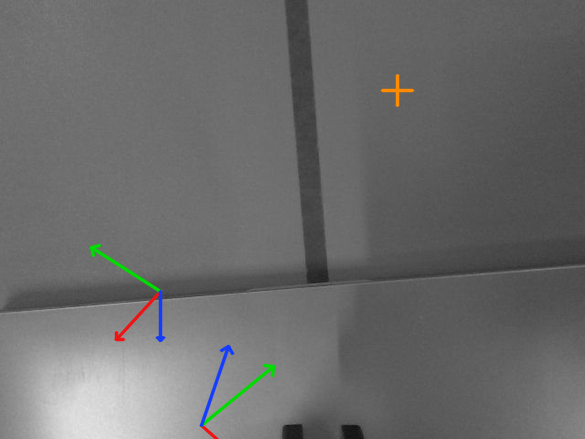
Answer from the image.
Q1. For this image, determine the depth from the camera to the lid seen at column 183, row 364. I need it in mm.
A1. 192 millimeters.

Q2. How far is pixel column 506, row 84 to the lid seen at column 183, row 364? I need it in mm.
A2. 192 millimeters.

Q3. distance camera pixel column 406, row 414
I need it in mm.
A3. 190 millimeters.

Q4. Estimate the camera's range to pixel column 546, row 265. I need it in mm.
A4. 194 millimeters.

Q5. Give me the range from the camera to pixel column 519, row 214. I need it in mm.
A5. 193 millimeters.

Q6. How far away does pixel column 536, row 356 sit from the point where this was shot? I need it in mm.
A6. 187 millimeters.

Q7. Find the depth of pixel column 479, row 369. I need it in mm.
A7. 188 millimeters.

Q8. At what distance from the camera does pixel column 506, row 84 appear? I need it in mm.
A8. 189 millimeters.

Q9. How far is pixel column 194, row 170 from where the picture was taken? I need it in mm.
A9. 196 millimeters.

